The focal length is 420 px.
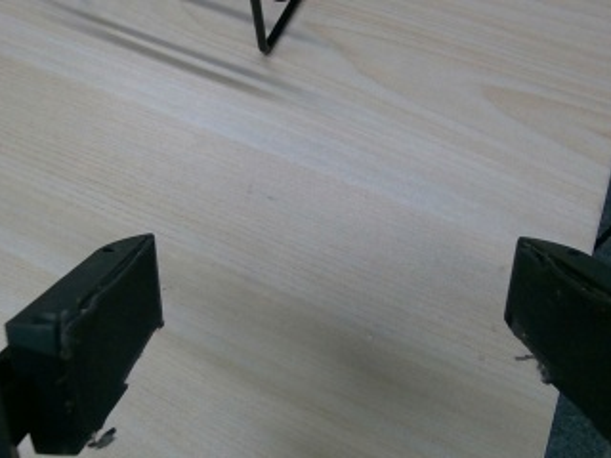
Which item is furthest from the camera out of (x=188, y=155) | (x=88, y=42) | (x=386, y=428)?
(x=88, y=42)

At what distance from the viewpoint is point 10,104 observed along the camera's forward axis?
0.190 metres

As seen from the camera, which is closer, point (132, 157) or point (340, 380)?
point (340, 380)

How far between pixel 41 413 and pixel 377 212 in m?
0.131

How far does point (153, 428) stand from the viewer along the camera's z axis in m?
0.146

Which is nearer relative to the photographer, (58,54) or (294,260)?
(294,260)

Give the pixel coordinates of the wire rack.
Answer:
(266,46)

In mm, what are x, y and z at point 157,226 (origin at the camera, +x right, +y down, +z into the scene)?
(-61, -1, 169)

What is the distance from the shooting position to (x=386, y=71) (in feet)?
0.619

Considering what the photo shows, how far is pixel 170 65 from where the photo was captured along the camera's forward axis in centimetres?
19.3

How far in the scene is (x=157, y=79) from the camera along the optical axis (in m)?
0.191

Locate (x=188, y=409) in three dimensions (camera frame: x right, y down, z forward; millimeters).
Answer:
(-42, 65, 148)

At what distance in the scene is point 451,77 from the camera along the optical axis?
7.35 inches

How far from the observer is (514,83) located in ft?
0.606

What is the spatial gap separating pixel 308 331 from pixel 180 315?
4.9cm

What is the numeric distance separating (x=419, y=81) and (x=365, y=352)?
0.394 ft

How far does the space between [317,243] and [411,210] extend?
0.040 metres

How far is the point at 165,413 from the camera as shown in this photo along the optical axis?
0.484 feet
